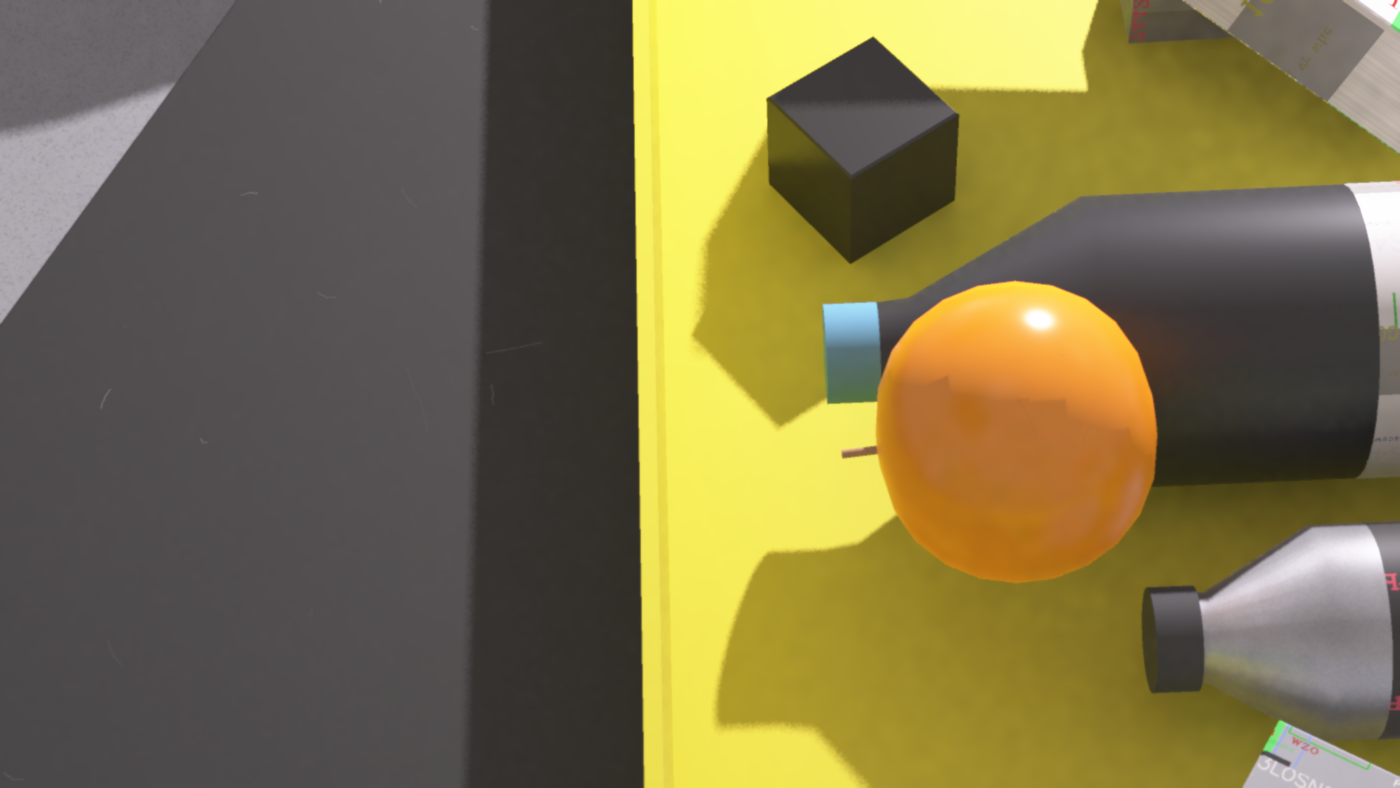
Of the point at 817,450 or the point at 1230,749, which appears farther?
the point at 817,450

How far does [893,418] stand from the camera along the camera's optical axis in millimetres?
744

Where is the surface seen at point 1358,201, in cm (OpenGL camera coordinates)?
(19.2, 5.6, -81.0)

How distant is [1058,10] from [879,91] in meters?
0.11

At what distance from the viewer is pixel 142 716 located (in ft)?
2.71

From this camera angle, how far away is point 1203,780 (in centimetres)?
79.5

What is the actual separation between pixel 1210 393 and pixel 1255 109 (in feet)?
0.61

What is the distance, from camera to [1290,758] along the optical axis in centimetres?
72.0

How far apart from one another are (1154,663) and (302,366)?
295mm

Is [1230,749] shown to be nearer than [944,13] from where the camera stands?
Yes

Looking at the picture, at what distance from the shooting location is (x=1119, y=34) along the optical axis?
3.177 feet

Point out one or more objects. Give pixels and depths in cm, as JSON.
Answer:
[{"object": "bottle", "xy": [1292, 633], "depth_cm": 76.3}]

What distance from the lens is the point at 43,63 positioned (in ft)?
5.99

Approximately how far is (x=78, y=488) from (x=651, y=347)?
19.9 centimetres

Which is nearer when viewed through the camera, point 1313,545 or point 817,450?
point 1313,545

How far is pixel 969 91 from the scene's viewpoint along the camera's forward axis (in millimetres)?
955

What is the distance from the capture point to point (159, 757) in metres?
0.82

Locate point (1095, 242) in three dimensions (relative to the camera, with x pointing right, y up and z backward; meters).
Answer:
(0.114, 0.044, -0.801)
